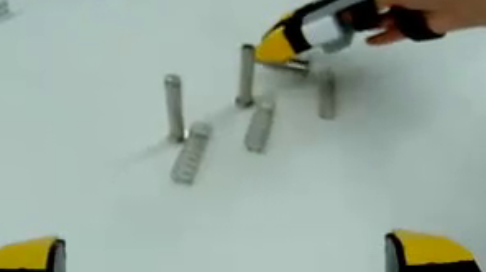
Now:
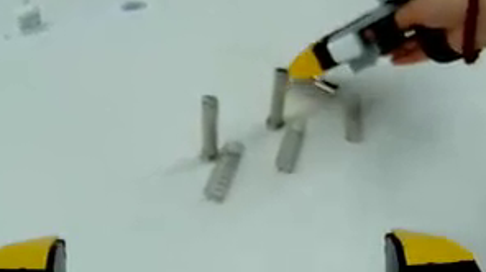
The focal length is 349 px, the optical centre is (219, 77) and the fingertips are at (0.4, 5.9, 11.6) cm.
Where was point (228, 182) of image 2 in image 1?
[196, 164]
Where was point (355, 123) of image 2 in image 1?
[329, 100]
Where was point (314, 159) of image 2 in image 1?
[286, 138]
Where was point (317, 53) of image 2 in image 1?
[289, 34]
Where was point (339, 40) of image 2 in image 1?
[314, 22]
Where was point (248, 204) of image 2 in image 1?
[218, 186]
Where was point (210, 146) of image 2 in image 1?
[177, 128]
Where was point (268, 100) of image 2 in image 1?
[236, 79]
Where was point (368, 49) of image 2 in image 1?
[345, 32]
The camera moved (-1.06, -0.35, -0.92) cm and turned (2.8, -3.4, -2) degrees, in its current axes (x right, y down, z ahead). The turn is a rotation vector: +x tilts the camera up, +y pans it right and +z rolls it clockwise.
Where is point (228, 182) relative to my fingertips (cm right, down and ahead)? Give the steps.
Match in image 1: (196, 164)
Lens distortion: small
Without the rotation = (196, 164) rotated by (-2.8, 3.4, 2) degrees = (213, 182)
Parallax in x = 213 - 228 = -15 px
Pixels from centre = 213 - 219 = -6 px
Depth = (focal length · move right - pixels from centre · move ahead) / parallax = (349 · (-1.06) - (-6) · (-0.92)) / (-15) = (-369.94 - 5.52) / (-15) = -375.46 / (-15) = 25.0 cm
Right of the camera ≈ 0.7 cm
Down from the camera ≈ 7.8 cm
Offset = (right, down, depth) - fingertips = (0.7, 7.8, 25.0) - (0.4, 5.9, 11.6) = (0.3, 1.9, 13.4) cm
Between the fingers? no
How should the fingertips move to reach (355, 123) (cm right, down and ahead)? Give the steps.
Match in image 1: (329, 100)
Lens distortion: small
Without the rotation = (329, 100) rotated by (-2.8, 3.4, 2) degrees = (352, 122)
Parallax in x = 352 - 355 = -3 px, too small to triangulate
Depth ≈ 30.5 cm
Right of the camera ≈ 12.7 cm
Down from the camera ≈ 4.3 cm
Offset = (right, down, depth) - fingertips = (12.7, 4.3, 30.5) - (0.4, 5.9, 11.6) = (12.3, -1.6, 18.9) cm
Between the fingers? no
